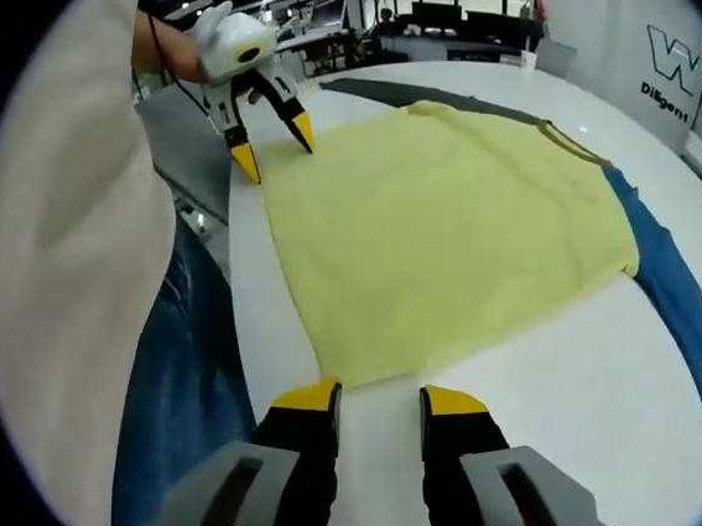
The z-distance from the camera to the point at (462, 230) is 17.9 cm.
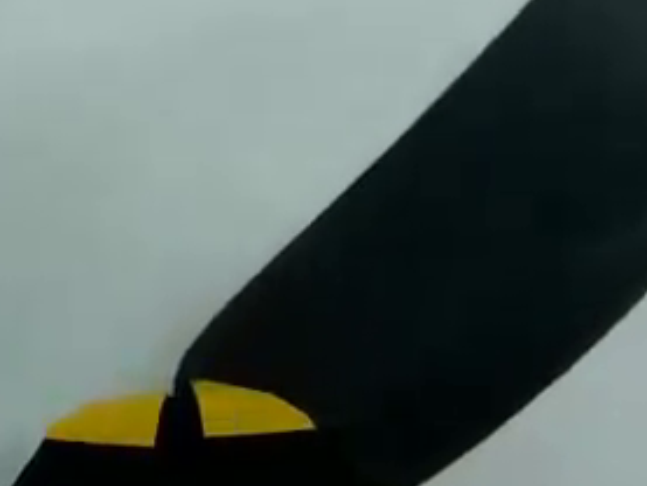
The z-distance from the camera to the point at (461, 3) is 19.2 cm.
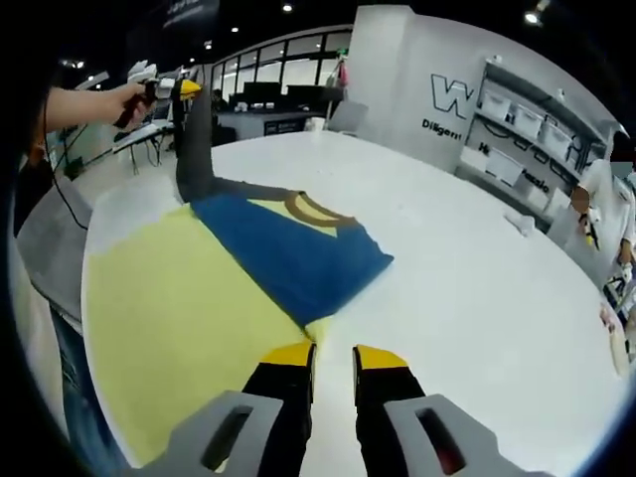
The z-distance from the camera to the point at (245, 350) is 16.8 cm.
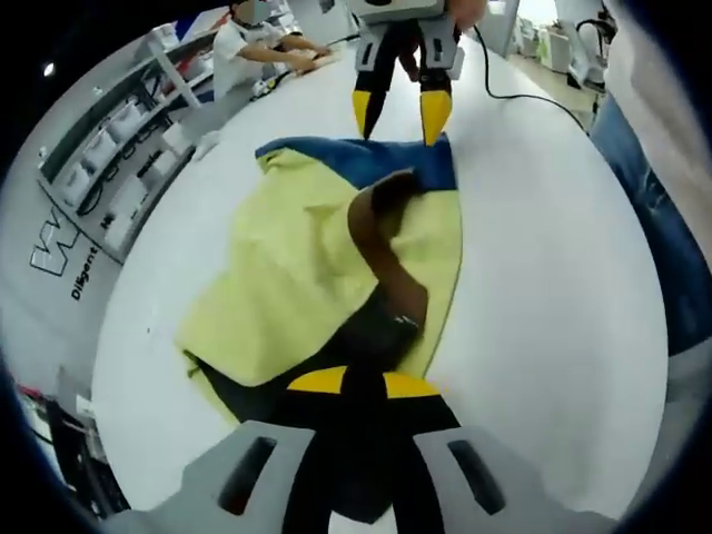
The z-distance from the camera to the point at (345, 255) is 16.3 cm.
